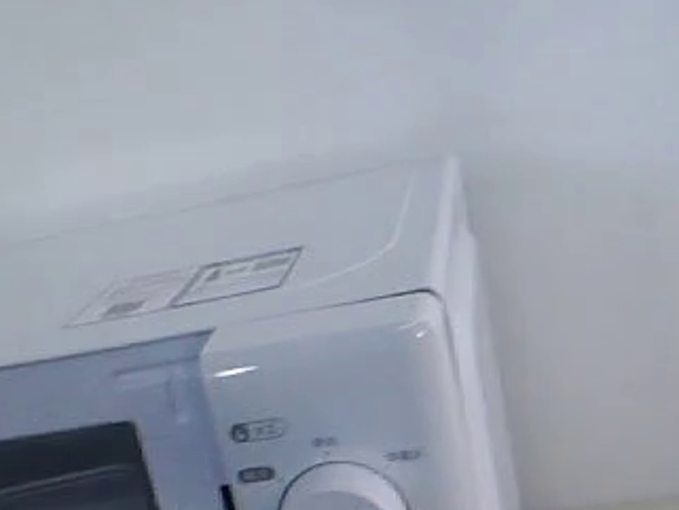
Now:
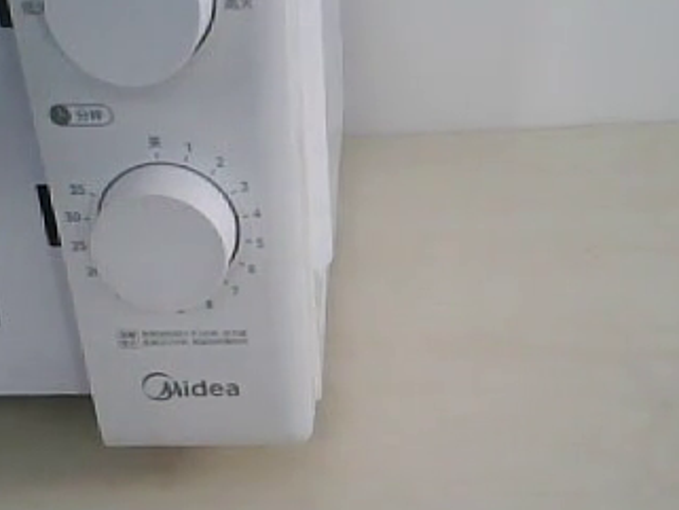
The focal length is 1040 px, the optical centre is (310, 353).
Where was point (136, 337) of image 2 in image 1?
out of view
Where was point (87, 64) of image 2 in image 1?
out of view
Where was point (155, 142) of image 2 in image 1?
out of view
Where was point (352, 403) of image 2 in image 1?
out of view
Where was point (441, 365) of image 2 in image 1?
out of view
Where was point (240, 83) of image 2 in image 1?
out of view
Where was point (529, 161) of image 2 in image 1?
out of view
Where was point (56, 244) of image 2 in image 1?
out of view
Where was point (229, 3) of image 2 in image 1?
out of view
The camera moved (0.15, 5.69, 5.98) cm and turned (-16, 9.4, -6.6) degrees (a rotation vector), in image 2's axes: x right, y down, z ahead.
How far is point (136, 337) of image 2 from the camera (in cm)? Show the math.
Same point in image 1: out of view, so can't triangulate
Depth by eye: about 36.2 cm
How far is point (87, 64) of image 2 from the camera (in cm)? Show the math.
Same point in image 1: out of view, so can't triangulate
Depth by eye: about 29.2 cm
